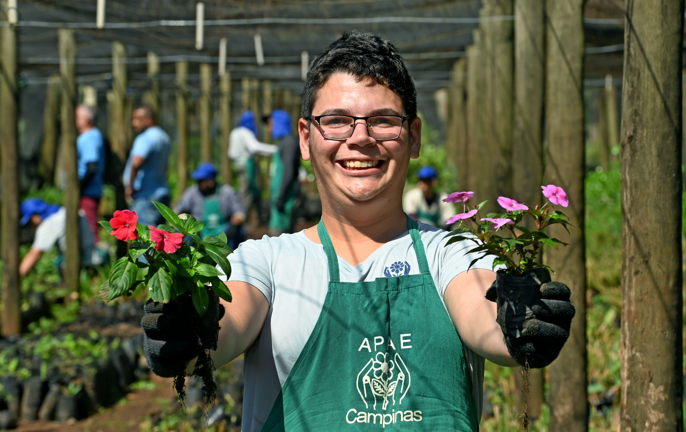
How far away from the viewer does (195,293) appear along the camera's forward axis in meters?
1.74

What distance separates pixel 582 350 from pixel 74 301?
633 centimetres

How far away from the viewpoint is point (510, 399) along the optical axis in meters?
5.28

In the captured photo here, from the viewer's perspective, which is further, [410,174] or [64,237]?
[410,174]

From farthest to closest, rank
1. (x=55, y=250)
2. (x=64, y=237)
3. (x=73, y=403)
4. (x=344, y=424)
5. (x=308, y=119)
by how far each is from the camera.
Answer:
1. (x=55, y=250)
2. (x=64, y=237)
3. (x=73, y=403)
4. (x=308, y=119)
5. (x=344, y=424)

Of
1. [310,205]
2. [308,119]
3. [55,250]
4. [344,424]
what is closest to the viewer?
[344,424]

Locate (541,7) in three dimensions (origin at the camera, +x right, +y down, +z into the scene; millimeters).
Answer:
(1299, -1369, 4637)

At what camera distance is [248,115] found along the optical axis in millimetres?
12672

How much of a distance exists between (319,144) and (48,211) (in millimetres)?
8006

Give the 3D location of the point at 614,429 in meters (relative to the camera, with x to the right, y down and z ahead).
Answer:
(1.73, 1.36, 4.52)

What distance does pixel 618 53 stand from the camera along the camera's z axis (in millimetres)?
10836

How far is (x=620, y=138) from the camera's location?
9.71 feet

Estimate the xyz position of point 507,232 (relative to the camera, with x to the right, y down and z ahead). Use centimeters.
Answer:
(131, 13, 562)

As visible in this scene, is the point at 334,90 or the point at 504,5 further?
the point at 504,5

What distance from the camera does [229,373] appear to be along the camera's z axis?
614 cm

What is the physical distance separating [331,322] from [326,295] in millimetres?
86

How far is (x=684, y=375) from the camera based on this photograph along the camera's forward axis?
214 inches

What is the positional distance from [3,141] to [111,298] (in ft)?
19.8

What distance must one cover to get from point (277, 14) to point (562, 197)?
6.56 metres

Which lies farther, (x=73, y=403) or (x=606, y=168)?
(x=606, y=168)

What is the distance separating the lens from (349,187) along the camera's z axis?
219 cm

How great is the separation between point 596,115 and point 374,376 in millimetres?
36790

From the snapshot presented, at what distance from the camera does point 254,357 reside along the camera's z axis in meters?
2.13
